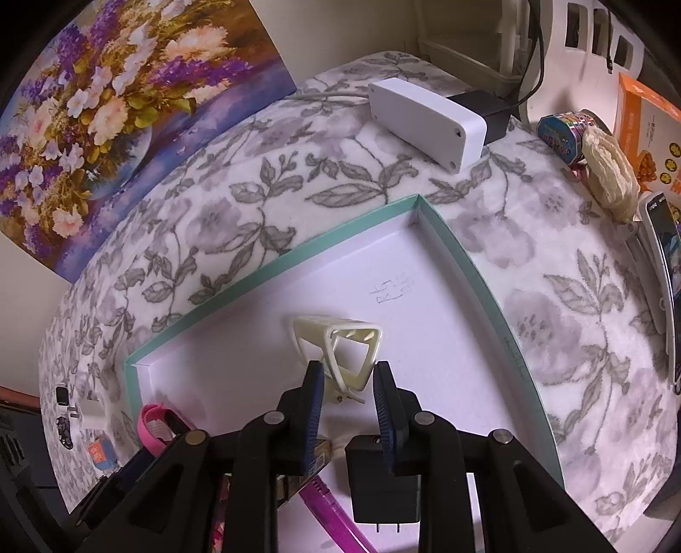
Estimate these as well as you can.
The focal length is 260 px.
the camera and the surface at <341, 340> less than 40 centimeters apart?
1) Yes
2) No
1) Yes
the camera and the surface at <165, 332> less than 40 centimeters apart?
1) No
2) Yes
2) Yes
the camera and the surface at <399, 470> less than 3.5 centimeters apart?
1) No
2) Yes
1) No
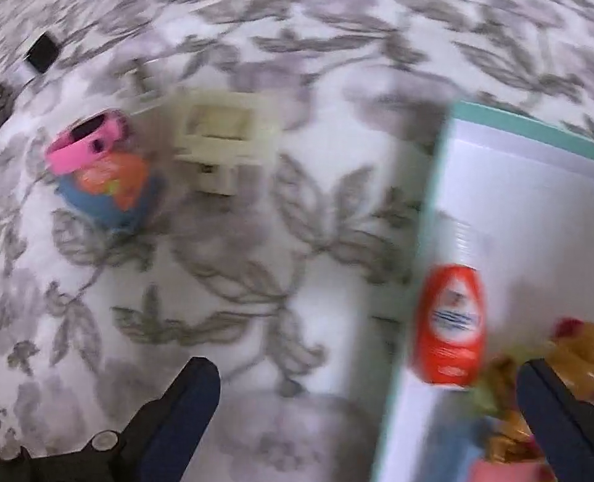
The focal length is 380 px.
the camera and the red-white bottle seen at <450, 320> less than 6 centimeters apart?
1) Yes
2) No
2) No
the camera and the bear toy seen at <583, 357> less than 20 centimeters apart?
1) Yes
2) No
1) Yes
the camera and the surface at <249, 228> less than 10 centimeters apart?
1) Yes
2) No
2) No
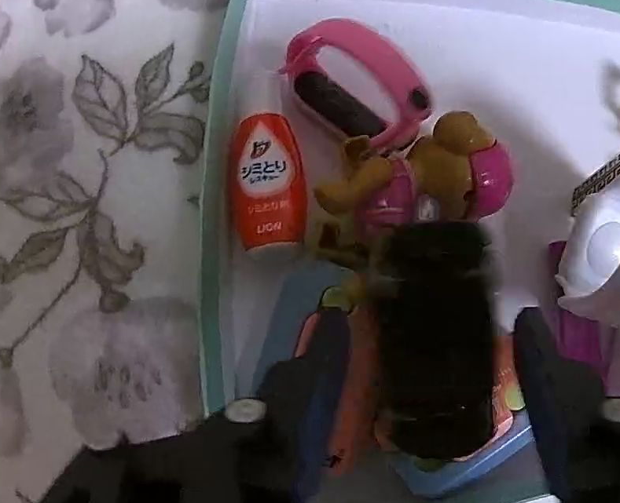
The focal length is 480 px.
the camera and the black fuzzy cylinder seen at <433, 326> less than 5 centimeters apart?
1) Yes
2) No
2) No
the camera and the orange bottle seen at <265, 192> less than 7 centimeters apart?
1) No
2) Yes
1) No
the camera and the pink dog toy seen at <429, 169> less than 11 centimeters apart?
1) No
2) Yes
1) No
